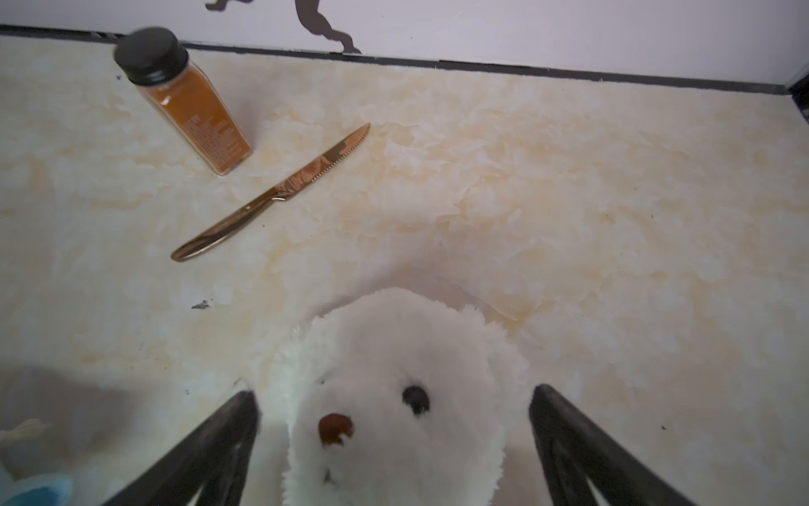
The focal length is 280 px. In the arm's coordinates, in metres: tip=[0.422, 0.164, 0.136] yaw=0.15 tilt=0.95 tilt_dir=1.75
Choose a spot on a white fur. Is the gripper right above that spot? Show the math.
White fur: at (394, 341)
Spot straight below the gripper: (391, 401)
Offset right in the picture ≈ 0.002 m
Offset up in the picture ≈ 0.024 m
Picture right, in the arm's axes = (cos(yaw), sin(yaw)) = (cos(0.15), sin(0.15)) = (0.989, 0.149)
Picture up, in the arm's axes = (-sin(yaw), cos(yaw)) = (-0.149, 0.989)
Move = offset right * picture right + offset up * picture up = 0.002 * (0.989, 0.149) + 0.024 * (-0.149, 0.989) = (-0.002, 0.024) m
Goal = tip + move = (0.422, 0.164) + (-0.002, 0.024) = (0.420, 0.188) m
Distance to move = sqrt((-0.002)^2 + 0.024^2) = 0.024 m
Lined up (within 0.02 m)? 0.024 >= 0.02, so no
